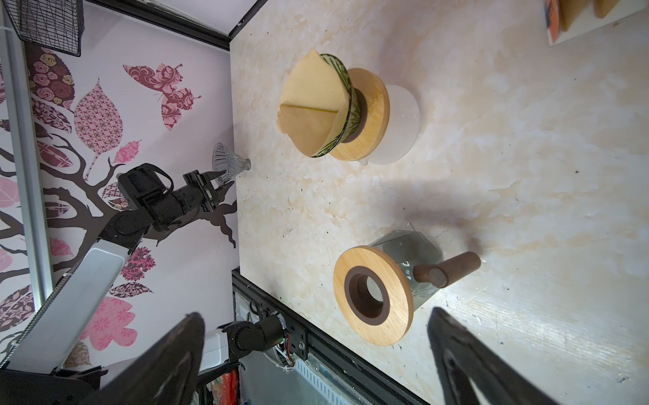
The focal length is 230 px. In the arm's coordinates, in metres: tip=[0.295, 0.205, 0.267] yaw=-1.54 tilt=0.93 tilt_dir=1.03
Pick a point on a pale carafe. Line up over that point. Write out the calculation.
Pale carafe: at (404, 125)
Going straight down, the gripper lands at: (477, 234)
Gap right in the picture ≈ -0.066 m
Gap up in the picture ≈ 0.123 m
Picture right, in the arm's axes = (cos(yaw), sin(yaw)) = (cos(-1.54), sin(-1.54)) = (0.031, -1.000)
Picture up, in the arm's axes = (-sin(yaw), cos(yaw)) = (1.000, 0.031)
Move = gap right × picture right + gap up × picture up = -0.066 × (0.031, -1.000) + 0.123 × (1.000, 0.031) = (0.121, 0.070) m
Goal = tip + move = (0.295, 0.205) + (0.121, 0.070) = (0.416, 0.275) m
Distance to move = √(0.121² + 0.070²) = 0.140 m
Lined up to begin with (within 0.02 m)? 0.140 ≥ 0.02, so no
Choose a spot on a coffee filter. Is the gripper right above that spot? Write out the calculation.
Coffee filter: at (313, 102)
Going straight down, the gripper lands at: (477, 234)
Gap right in the picture ≈ -0.130 m
Gap up in the picture ≈ 0.145 m
Picture right, in the arm's axes = (cos(yaw), sin(yaw)) = (cos(-1.54), sin(-1.54)) = (0.031, -1.000)
Picture up, in the arm's axes = (-sin(yaw), cos(yaw)) = (1.000, 0.031)
Move = gap right × picture right + gap up × picture up = -0.130 × (0.031, -1.000) + 0.145 × (1.000, 0.031) = (0.141, 0.134) m
Goal = tip + move = (0.295, 0.205) + (0.141, 0.134) = (0.436, 0.339) m
Distance to move = √(0.141² + 0.134²) = 0.195 m
Lined up (within 0.02 m)? 0.195 ≥ 0.02, so no
